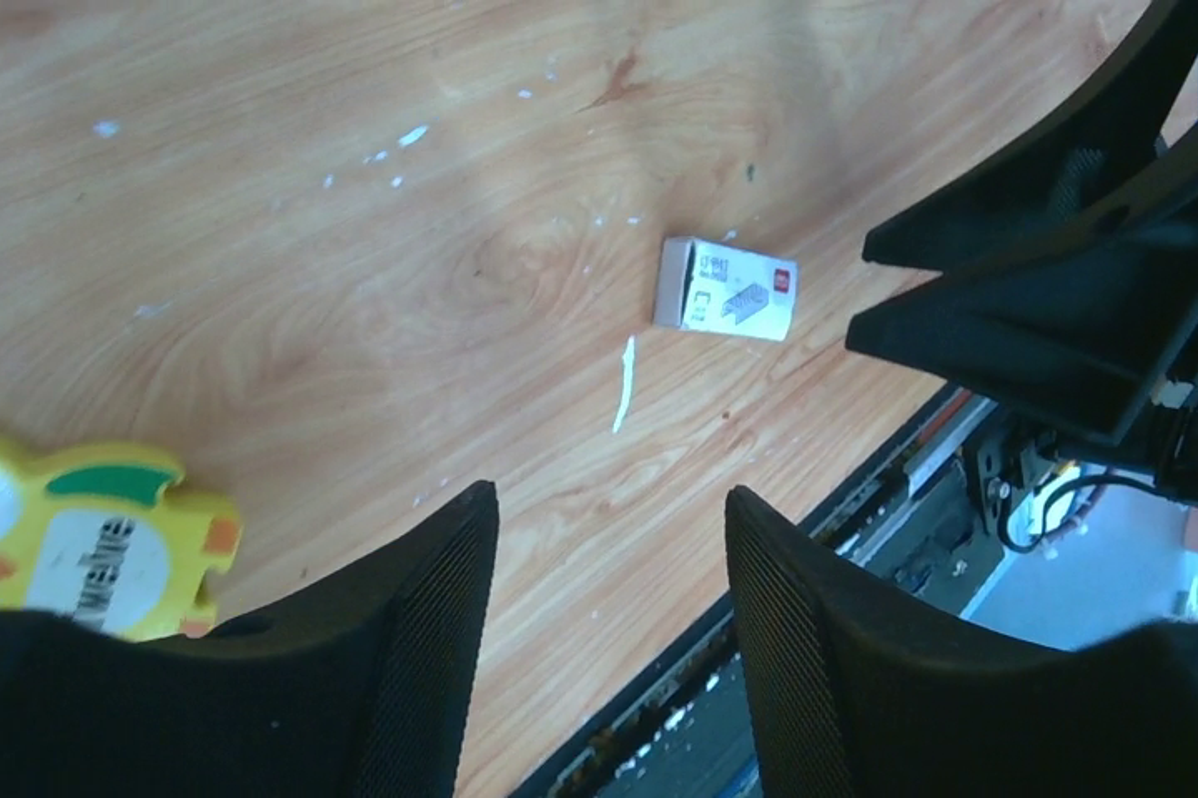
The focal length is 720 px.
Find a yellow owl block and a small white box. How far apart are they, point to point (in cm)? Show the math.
Yellow owl block: at (62, 532), depth ≈ 14.9 cm
Small white box: at (729, 286), depth ≈ 25.3 cm
Gap in the image plane ≈ 17.1 cm
Depth gap = 25.3 - 14.9 = 10.4 cm
Straight-line distance = sqrt(gap in the image plane^2 + depth gap^2) = sqrt(17.1^2 + 10.4^2) = 20.0 cm
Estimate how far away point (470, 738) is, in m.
0.242
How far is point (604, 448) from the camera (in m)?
0.255
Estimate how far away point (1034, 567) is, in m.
0.493
